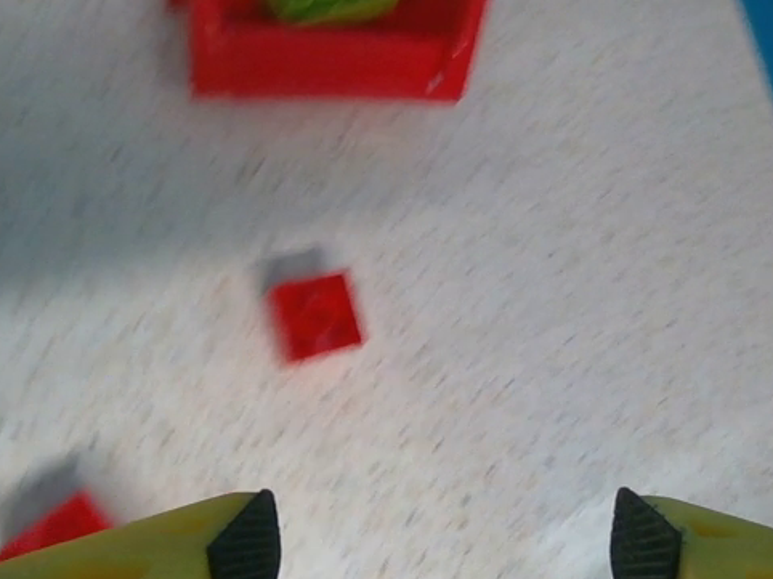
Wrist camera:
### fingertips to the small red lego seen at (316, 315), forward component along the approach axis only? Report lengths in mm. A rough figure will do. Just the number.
148

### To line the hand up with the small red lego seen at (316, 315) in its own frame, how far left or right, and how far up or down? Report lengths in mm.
left 52, down 45

